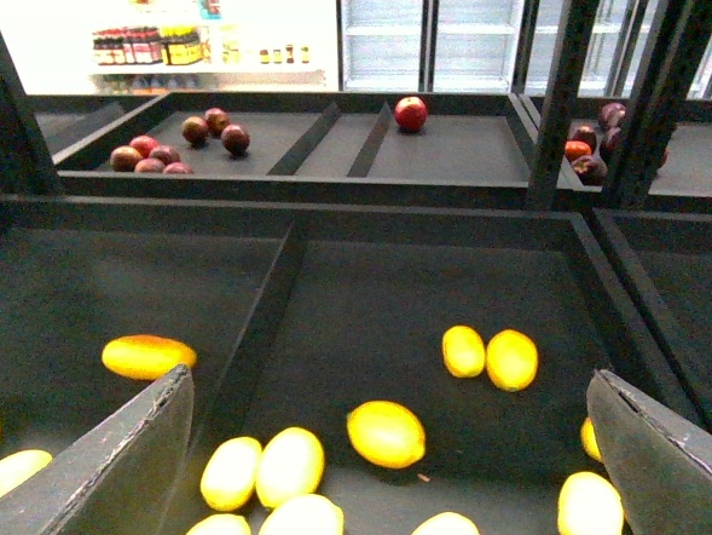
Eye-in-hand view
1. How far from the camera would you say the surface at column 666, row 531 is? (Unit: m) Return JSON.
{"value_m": 0.079}
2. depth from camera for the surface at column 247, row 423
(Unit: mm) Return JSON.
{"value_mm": 610}
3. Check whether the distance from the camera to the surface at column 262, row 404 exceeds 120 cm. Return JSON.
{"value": false}
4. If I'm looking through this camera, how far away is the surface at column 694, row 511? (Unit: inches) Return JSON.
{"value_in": 2.9}
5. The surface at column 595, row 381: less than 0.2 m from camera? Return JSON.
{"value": true}
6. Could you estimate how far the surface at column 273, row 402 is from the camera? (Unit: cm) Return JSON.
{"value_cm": 64.0}
